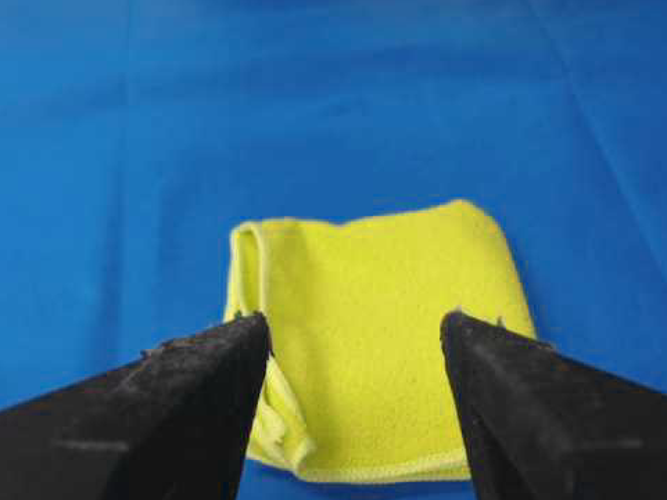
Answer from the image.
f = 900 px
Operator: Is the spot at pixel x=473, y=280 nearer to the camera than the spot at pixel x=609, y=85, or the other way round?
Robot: the spot at pixel x=473, y=280
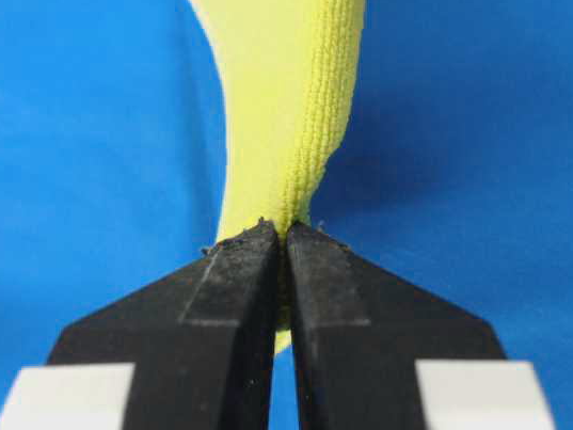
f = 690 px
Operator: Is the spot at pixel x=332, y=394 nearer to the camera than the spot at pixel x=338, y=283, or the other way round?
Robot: the spot at pixel x=332, y=394
